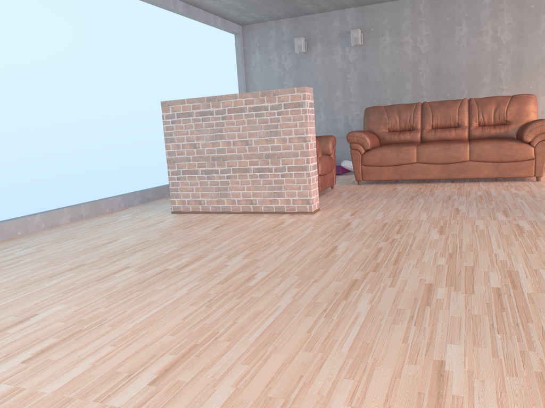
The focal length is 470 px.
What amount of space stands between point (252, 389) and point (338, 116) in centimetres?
650

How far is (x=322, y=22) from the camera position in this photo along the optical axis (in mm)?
7292

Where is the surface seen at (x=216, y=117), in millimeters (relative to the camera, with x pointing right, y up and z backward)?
(-492, 770, -4178)

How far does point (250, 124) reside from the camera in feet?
13.3

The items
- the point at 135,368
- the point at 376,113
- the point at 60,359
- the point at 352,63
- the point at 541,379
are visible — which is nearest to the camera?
the point at 541,379

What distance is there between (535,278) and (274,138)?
241 centimetres

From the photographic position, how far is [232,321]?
182 cm

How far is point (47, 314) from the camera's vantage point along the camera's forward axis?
2.03m

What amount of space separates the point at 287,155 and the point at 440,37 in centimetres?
405

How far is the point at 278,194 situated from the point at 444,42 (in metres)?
4.18

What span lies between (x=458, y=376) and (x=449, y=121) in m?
5.09

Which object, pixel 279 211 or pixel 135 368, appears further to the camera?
pixel 279 211

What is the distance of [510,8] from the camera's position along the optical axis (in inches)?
249

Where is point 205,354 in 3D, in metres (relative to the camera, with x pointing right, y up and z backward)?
(-0.22, -0.50, -1.56)

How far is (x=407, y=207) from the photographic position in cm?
398

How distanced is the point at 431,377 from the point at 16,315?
1710 millimetres

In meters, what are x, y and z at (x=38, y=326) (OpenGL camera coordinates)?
(-0.94, -0.49, -1.90)

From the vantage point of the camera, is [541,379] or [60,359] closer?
[541,379]

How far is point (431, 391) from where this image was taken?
1.26 m

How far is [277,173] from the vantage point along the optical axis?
13.3ft

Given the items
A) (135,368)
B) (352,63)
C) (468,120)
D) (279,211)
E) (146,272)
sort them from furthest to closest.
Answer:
1. (352,63)
2. (468,120)
3. (279,211)
4. (146,272)
5. (135,368)

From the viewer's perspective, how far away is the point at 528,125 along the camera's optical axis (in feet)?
16.3
